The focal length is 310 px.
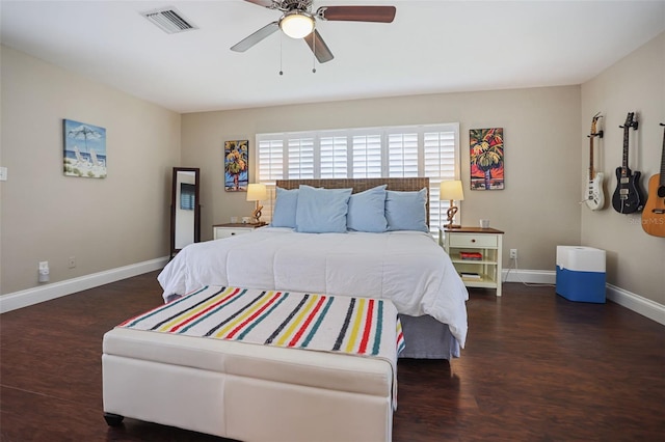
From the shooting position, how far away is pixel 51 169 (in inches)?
127

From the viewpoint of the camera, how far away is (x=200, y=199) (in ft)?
16.1

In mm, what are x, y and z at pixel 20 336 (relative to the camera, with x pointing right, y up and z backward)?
(-2337, -867, -2322)

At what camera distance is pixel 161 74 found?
3463 mm

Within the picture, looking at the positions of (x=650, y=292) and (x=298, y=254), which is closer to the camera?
(x=298, y=254)

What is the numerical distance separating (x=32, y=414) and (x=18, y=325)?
1.57m

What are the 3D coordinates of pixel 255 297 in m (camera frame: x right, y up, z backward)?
(-0.46, -0.45, -1.83)

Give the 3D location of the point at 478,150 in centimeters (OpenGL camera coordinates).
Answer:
(187, 90, -396)

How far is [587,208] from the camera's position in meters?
3.64

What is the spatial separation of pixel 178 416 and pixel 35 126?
343 cm

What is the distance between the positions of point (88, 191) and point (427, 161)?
4.16m

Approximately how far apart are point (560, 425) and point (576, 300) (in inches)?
90.0

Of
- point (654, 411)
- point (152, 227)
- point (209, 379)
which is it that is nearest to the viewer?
point (209, 379)

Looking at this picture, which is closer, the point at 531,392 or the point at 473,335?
the point at 531,392

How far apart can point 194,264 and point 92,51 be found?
2427 millimetres

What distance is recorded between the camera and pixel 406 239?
2.61 meters

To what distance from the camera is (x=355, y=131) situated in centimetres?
428

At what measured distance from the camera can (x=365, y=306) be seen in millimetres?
1692

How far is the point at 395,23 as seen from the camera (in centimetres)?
248

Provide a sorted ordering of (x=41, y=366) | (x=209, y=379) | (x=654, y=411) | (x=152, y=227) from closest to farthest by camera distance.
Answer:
(x=209, y=379) < (x=654, y=411) < (x=41, y=366) < (x=152, y=227)

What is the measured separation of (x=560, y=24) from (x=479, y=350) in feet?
8.64

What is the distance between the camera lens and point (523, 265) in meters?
3.93

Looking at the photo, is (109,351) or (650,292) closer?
(109,351)
